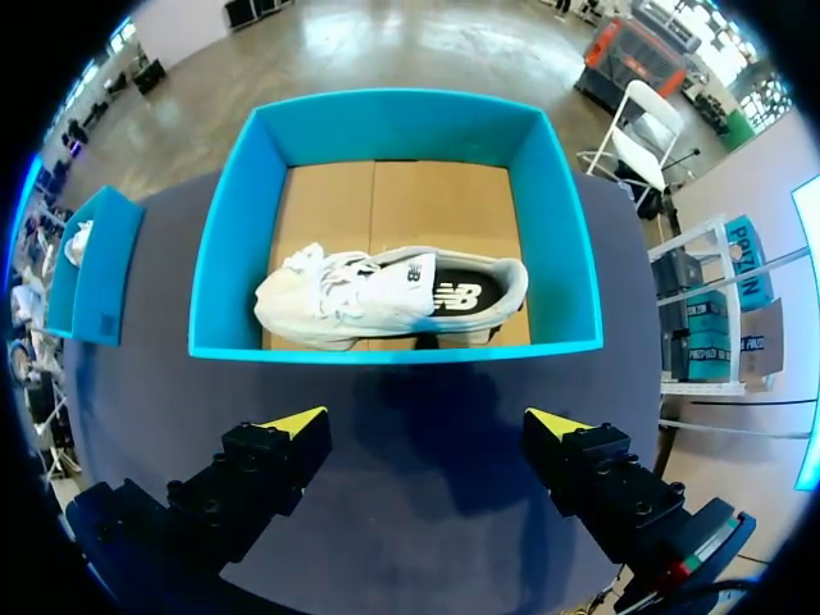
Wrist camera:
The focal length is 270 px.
**In a horizontally flipped copy of this image, which side of the black insole would the shoe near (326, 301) be on, left or right?**
Right

**Sweeping across the picture rightward, which of the shoe or the black insole gets touched first?**
The shoe

